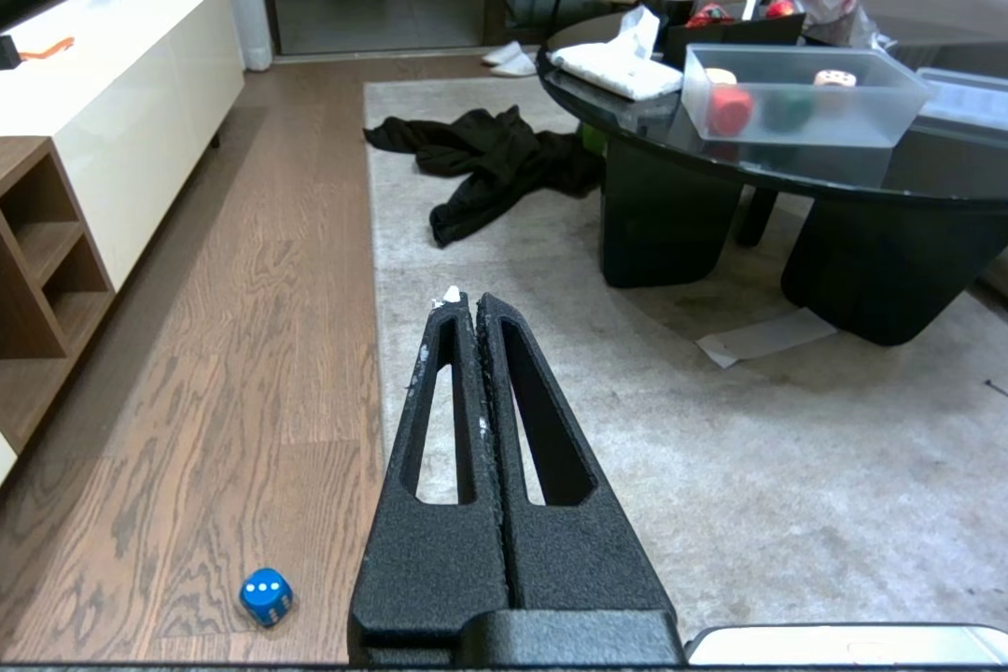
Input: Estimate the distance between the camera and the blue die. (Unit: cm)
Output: 72.0
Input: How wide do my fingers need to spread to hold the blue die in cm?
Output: 6.7
